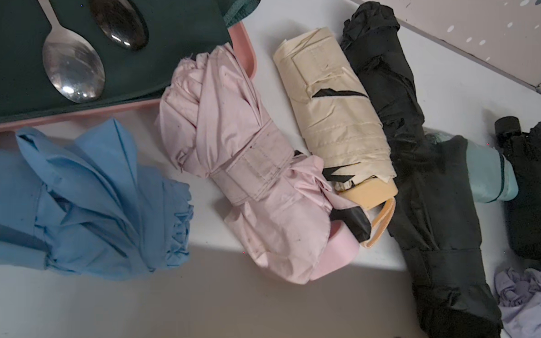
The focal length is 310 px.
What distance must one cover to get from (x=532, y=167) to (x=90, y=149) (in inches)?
19.11

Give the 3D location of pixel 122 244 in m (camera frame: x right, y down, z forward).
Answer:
(-0.078, 0.037, 0.152)

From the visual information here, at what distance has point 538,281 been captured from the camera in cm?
36.0

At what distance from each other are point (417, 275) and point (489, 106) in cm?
34.9

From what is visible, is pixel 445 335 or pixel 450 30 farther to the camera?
pixel 450 30

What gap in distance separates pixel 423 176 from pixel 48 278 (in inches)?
12.56

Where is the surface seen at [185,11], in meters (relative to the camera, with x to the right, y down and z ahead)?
(-0.076, -0.131, 0.270)

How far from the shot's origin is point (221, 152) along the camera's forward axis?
207mm

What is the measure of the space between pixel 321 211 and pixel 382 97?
0.159 metres

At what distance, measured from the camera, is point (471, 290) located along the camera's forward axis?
0.284 m

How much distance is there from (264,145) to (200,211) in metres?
0.072

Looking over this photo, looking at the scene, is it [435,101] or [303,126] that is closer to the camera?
[303,126]

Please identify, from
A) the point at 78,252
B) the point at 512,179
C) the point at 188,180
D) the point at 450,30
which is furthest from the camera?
the point at 450,30

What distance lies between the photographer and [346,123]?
283mm

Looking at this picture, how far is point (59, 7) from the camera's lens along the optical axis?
8.75 inches

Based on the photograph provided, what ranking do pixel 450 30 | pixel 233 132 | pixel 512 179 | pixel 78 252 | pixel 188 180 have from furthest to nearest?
pixel 450 30 → pixel 512 179 → pixel 188 180 → pixel 233 132 → pixel 78 252

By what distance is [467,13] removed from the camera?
51.8 centimetres

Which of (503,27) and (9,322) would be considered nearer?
(9,322)

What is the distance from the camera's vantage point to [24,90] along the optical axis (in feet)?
0.642

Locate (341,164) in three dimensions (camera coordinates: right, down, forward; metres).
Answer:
(0.062, -0.004, 0.285)

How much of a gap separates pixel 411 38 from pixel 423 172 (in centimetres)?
24.7

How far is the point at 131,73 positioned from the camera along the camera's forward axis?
239mm

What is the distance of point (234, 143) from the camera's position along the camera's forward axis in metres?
0.207
